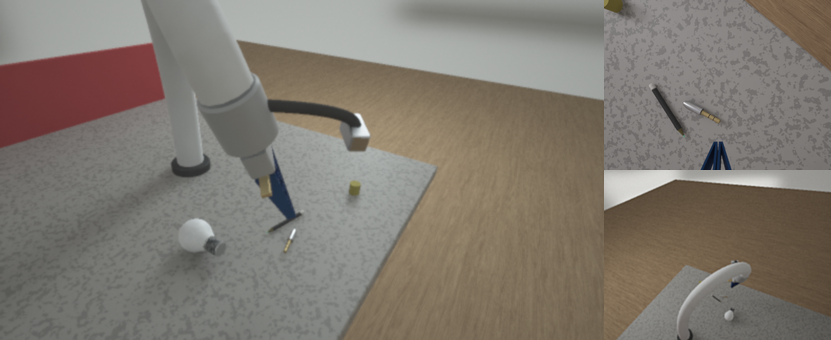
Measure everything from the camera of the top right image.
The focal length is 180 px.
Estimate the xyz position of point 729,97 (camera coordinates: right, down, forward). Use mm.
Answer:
(17, 18, 252)

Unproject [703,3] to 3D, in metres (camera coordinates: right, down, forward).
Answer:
(-0.019, -0.114, 0.253)

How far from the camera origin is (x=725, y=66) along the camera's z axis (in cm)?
25.0

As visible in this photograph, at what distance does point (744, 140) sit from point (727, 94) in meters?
0.068

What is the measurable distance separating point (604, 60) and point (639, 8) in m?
0.105

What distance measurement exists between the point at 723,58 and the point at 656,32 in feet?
0.369

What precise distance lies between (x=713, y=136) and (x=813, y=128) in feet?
0.446

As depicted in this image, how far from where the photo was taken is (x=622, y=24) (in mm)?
295

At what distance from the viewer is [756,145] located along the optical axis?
245 mm

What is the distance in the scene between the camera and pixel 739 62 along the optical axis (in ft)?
0.801

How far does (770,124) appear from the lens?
237 mm

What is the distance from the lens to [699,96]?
26.5cm

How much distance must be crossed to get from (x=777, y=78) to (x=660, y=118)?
0.612 feet

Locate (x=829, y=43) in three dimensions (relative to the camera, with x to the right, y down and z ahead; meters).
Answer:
(0.509, -0.191, 0.781)

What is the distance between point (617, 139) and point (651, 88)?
115 millimetres

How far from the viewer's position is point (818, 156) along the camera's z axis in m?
0.222

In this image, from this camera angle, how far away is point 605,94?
12.37 inches

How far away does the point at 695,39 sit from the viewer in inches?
10.26
